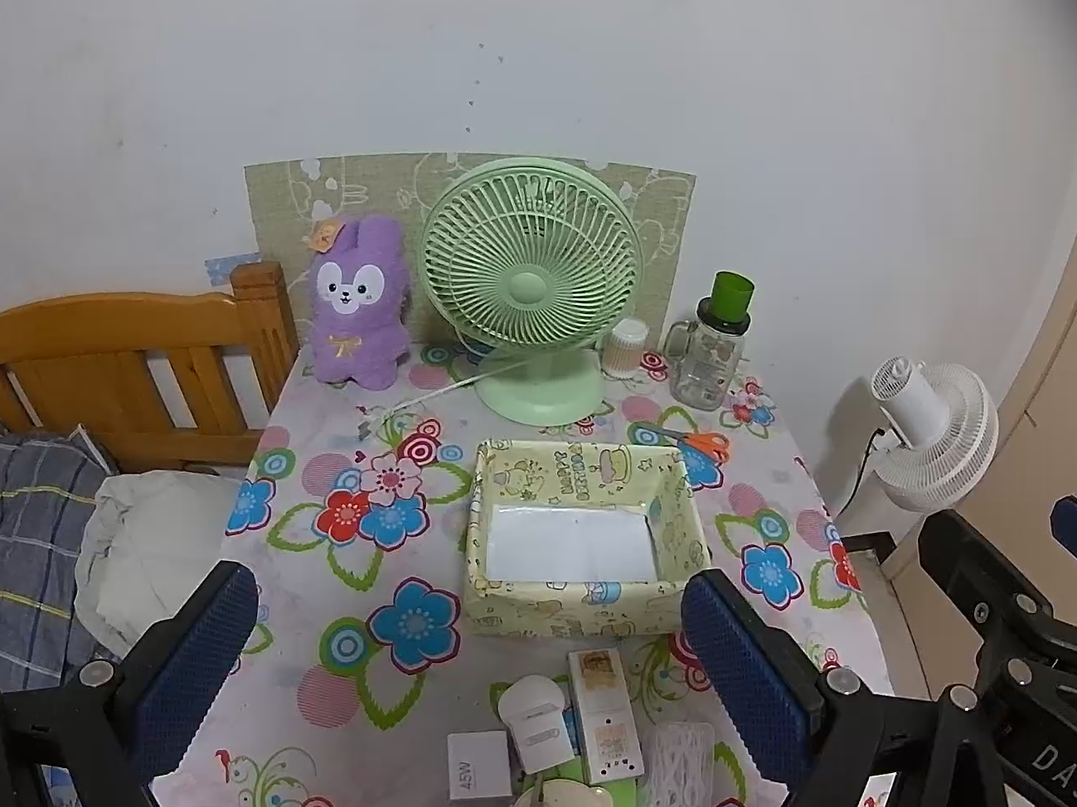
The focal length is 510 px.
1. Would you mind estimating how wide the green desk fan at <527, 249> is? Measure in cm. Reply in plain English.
21.0 centimetres
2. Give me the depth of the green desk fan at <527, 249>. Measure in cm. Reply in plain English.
The depth is 43.0 centimetres.
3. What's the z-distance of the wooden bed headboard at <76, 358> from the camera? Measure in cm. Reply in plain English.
Approximately 72.7 centimetres.
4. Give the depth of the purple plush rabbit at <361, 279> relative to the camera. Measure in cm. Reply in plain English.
That's 61.0 centimetres.
